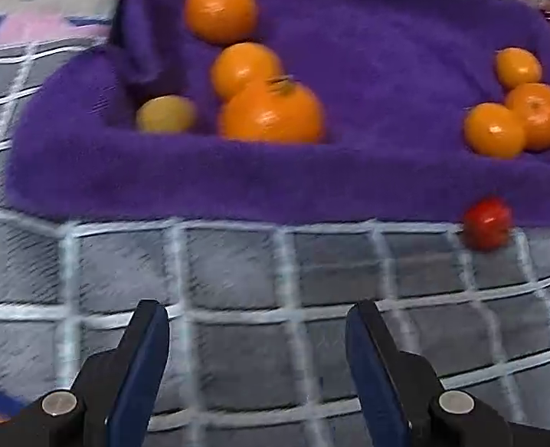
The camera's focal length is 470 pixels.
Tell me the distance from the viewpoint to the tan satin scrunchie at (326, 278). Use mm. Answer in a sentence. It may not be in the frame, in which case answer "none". none
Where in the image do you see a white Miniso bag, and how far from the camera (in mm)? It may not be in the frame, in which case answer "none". none
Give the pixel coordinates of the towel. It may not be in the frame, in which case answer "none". (342, 30)
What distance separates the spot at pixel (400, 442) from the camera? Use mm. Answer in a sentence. The spot at pixel (400, 442) lies at roughly 73 millimetres from the camera.
